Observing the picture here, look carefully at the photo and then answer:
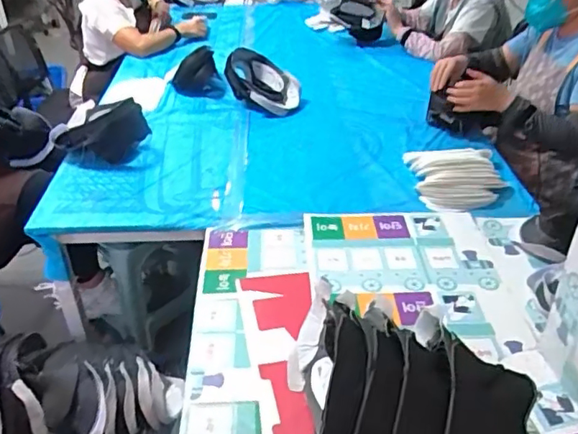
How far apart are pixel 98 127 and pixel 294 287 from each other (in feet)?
2.575

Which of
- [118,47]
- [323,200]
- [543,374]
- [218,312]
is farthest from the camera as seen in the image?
[118,47]

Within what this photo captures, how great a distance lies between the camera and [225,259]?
122.2 cm

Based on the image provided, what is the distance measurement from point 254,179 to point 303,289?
0.629 m

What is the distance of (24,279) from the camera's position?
92.17 inches

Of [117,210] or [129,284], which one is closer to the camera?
[117,210]

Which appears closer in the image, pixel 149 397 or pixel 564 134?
pixel 149 397

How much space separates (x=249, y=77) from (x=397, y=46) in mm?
825

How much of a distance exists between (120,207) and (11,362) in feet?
1.370

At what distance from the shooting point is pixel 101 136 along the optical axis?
1.553m

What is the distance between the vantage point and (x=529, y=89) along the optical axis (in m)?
1.726

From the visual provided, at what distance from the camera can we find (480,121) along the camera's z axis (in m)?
1.703

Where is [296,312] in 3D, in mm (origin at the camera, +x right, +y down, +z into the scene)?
(14, 178, 1045)

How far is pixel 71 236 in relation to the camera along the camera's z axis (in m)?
1.335

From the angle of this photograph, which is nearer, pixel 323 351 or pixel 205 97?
pixel 323 351

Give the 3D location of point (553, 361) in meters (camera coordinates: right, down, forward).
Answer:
(0.438, 0.239, 0.934)

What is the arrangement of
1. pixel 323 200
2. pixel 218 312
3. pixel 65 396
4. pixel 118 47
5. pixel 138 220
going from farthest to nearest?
pixel 118 47, pixel 323 200, pixel 138 220, pixel 65 396, pixel 218 312

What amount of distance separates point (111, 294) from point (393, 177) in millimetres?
1048

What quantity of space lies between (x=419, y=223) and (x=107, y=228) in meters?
0.719

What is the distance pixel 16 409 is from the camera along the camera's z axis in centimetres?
116.5

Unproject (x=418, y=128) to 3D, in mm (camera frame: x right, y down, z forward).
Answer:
(399, -273, 1738)

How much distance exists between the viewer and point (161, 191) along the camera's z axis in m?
1.518

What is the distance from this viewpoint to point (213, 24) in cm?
261.6
